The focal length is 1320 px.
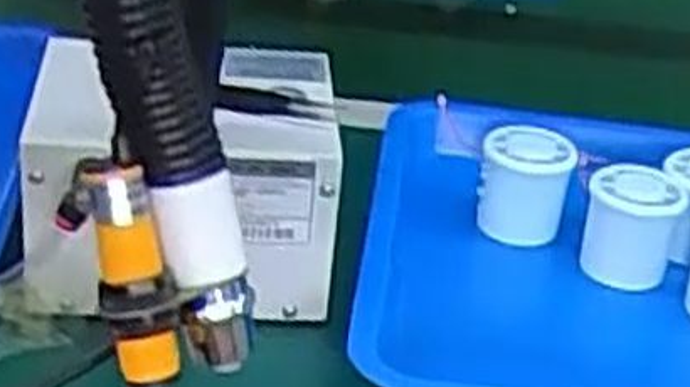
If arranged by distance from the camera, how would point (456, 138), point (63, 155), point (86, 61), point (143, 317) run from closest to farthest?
point (143, 317)
point (63, 155)
point (86, 61)
point (456, 138)

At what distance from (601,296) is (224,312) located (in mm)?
412

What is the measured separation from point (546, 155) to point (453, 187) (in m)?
0.123

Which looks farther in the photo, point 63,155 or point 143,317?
point 63,155

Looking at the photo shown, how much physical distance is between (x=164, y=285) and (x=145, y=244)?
1.4cm

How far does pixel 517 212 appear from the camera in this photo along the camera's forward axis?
0.785 metres

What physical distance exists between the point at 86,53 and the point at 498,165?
245 mm

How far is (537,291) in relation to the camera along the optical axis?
802 mm

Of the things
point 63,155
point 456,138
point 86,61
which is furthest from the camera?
point 456,138

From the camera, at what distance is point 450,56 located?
1.163 meters

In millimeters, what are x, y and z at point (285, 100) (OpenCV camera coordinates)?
(-31, -48, 690)

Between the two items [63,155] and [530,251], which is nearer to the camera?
[63,155]

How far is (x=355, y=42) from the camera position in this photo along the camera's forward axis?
3.955ft

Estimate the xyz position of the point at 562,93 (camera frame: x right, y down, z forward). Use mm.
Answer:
(190, -87, 1150)

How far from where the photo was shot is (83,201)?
0.623 m

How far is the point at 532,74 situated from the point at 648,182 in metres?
0.392

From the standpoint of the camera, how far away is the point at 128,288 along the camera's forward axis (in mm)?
392

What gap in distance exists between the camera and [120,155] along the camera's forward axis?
1.292 feet

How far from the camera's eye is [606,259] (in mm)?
761

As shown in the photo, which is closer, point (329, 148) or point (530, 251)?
point (329, 148)

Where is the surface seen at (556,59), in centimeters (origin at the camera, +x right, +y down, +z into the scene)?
(17.8, -11.3, 111.3)

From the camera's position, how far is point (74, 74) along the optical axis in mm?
748

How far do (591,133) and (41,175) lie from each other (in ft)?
1.263
